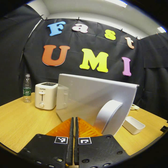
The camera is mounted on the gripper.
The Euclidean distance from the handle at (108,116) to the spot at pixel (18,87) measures 91 cm.
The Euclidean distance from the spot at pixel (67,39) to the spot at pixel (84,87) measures 87 cm.
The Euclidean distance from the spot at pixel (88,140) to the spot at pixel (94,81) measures 13 cm.
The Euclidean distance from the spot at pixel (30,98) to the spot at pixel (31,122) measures 24 cm.
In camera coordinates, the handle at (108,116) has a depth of 10 cm.
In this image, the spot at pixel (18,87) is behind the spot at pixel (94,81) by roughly 44 cm.
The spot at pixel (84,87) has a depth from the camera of 18 cm.
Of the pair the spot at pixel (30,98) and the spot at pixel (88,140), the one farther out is the spot at pixel (30,98).
